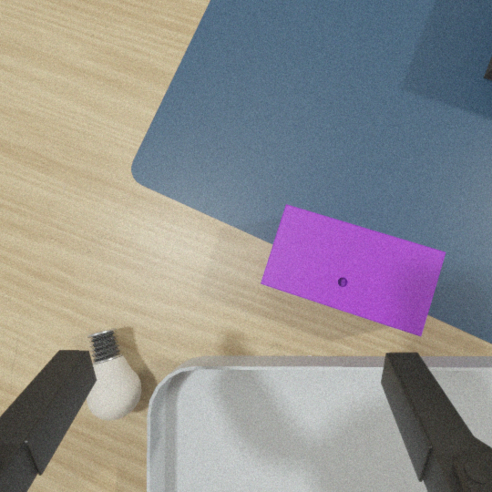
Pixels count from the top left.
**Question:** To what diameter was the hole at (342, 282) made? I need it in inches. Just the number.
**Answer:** 0.2

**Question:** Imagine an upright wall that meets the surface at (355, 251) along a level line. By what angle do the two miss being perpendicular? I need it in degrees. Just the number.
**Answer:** 0

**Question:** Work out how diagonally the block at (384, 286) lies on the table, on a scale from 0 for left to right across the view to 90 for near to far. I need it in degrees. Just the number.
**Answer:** 18

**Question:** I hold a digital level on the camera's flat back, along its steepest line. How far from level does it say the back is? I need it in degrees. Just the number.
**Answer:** 9

